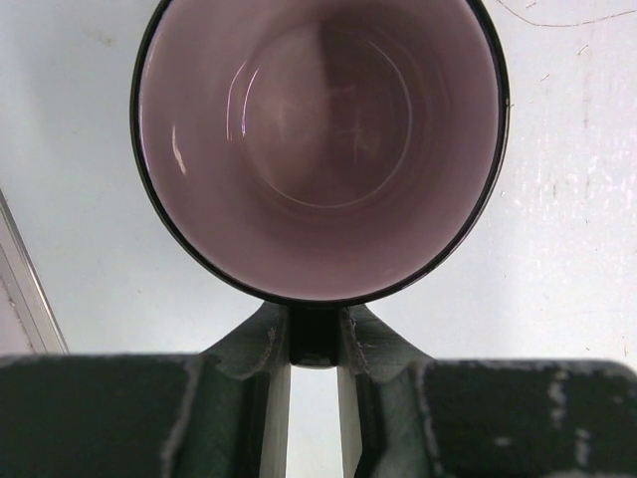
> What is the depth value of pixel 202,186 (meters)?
0.11
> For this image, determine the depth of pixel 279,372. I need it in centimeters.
8
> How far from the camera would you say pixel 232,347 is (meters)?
0.08
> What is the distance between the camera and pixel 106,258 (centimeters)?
20
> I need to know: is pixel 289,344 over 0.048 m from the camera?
yes
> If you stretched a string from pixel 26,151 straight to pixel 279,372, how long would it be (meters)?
0.18
